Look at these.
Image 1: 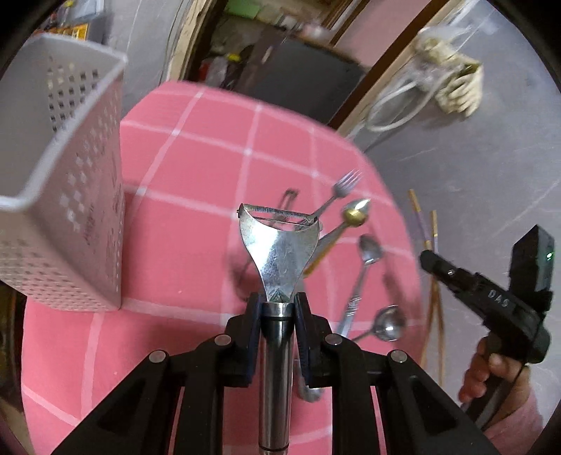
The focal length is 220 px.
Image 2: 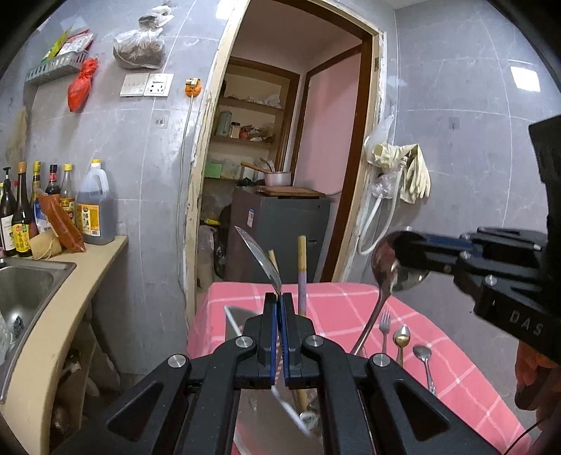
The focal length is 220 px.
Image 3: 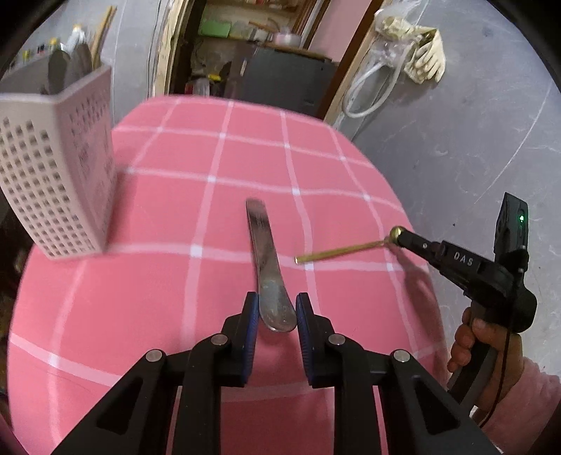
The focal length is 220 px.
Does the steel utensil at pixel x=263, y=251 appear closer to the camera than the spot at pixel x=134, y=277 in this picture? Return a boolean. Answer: False
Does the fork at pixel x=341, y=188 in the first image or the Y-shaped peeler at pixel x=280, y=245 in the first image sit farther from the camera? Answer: The fork, by depth.
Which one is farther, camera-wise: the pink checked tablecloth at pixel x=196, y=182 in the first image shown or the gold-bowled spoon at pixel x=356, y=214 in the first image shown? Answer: That would be the gold-bowled spoon.
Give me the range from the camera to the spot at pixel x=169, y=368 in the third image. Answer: Depth: 6.2 centimetres.
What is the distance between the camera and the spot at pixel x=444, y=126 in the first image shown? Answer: Close to 48.1 centimetres.
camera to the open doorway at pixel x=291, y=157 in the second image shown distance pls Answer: Approximately 187.1 centimetres.
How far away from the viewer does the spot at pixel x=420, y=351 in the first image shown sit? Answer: Looks like 22.5 centimetres.
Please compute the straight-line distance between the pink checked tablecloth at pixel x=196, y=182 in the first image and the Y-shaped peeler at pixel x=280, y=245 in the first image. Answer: The distance is about 13.7 centimetres.
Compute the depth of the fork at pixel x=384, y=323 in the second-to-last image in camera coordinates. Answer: Maybe 39.3 centimetres.
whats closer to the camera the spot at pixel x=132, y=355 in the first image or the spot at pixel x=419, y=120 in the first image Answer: The spot at pixel x=132, y=355 in the first image is closer to the camera.
